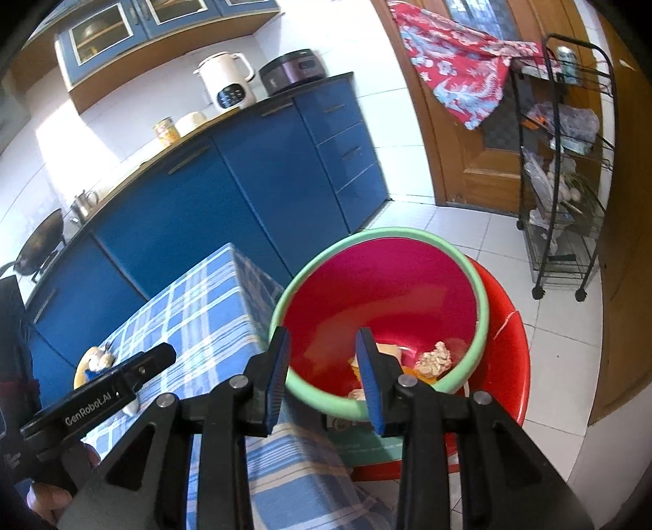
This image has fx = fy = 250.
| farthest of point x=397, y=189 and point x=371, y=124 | point x=397, y=189 |
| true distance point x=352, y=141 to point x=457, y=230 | 65.4 centimeters |
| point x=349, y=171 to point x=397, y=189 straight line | 36.4 centimeters |
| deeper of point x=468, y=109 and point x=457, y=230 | point x=457, y=230 |
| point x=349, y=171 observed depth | 111.8 centimeters |
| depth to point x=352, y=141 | 108.9 centimeters |
